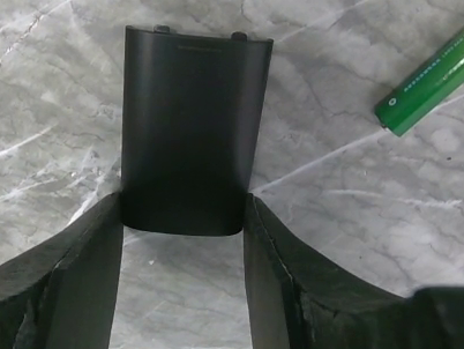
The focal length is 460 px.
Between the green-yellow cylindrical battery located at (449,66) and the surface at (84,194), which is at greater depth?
The surface at (84,194).
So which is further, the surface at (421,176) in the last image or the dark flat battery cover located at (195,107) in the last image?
The surface at (421,176) in the last image.
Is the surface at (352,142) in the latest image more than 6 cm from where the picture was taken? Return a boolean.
True
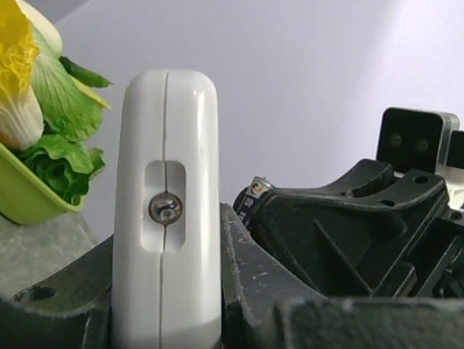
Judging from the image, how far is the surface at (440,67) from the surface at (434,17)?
10.1 cm.
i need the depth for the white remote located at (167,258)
6.9 cm.
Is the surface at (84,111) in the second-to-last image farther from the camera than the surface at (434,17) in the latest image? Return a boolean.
False
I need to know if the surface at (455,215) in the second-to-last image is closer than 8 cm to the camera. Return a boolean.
False
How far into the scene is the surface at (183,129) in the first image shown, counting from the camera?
12.6 cm.
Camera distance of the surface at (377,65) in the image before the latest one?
12.9 cm.
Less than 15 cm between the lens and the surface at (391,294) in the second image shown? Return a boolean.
False
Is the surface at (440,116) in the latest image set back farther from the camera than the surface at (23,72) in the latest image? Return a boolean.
False
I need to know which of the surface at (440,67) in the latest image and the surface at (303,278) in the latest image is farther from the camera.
The surface at (440,67) in the latest image.
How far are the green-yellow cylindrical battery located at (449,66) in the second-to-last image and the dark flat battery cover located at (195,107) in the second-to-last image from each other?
6.8 cm.
